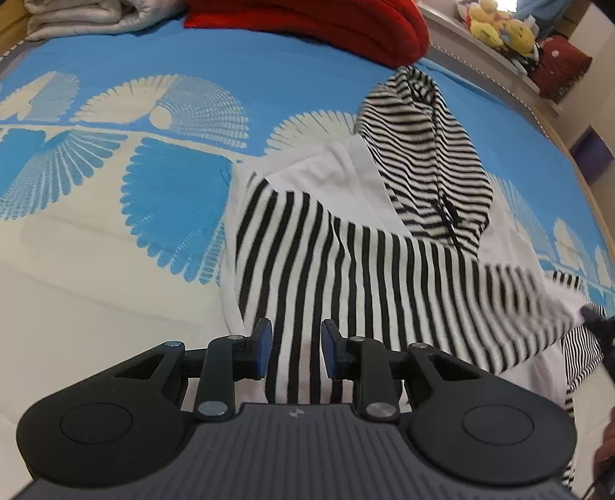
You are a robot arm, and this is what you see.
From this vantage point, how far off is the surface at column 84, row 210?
approximately 240 millimetres
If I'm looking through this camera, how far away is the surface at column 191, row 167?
approximately 295 millimetres
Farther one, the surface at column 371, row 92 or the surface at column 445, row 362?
the surface at column 371, row 92
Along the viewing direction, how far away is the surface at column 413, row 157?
approximately 382 millimetres
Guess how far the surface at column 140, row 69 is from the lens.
approximately 358 millimetres
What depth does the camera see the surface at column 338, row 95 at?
approximately 434 millimetres
